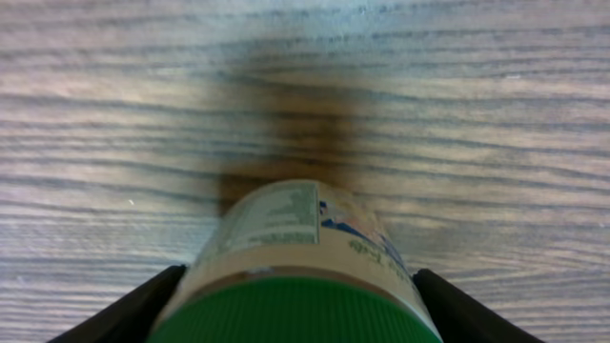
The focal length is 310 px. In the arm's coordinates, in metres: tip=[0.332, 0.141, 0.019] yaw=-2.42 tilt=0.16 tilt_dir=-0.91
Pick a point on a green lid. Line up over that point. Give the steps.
Green lid: at (299, 310)
Where the gripper would land: (301, 241)
Offset right in the picture: about 0.000 m
Offset up in the picture: about 0.016 m (as if seen from straight overhead; perspective puts the point's pixel below the landing spot)
Picture right, in the arm's axes = (cos(yaw), sin(yaw)) = (cos(-2.42), sin(-2.42)) = (-0.751, -0.661)
Picture up, in the arm's axes = (-sin(yaw), cos(yaw)) = (0.661, -0.751)
Move = offset right * picture right + offset up * picture up = 0.000 * (-0.751, -0.661) + 0.016 * (0.661, -0.751) = (0.011, -0.012) m
Goal = tip + move = (0.332, 0.141) + (0.011, -0.012) = (0.343, 0.129) m
Length of the move = sqrt(0.011^2 + (-0.012)^2) = 0.016 m
Lined up before the move (within 0.02 m)? 0.016 < 0.02, so yes
